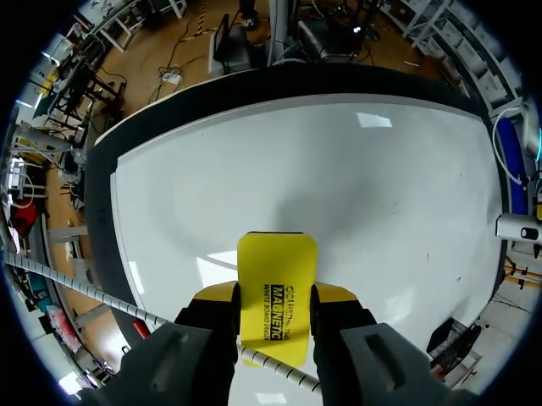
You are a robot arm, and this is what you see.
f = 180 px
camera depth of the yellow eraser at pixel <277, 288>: 9.5 centimeters
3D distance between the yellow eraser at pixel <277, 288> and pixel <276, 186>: 11.7 centimeters
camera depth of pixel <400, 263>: 18.3 centimeters
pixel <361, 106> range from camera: 18.7 centimeters
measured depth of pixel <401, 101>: 18.5 centimeters
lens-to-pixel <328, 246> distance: 18.7 centimeters
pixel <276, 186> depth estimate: 18.9 centimeters
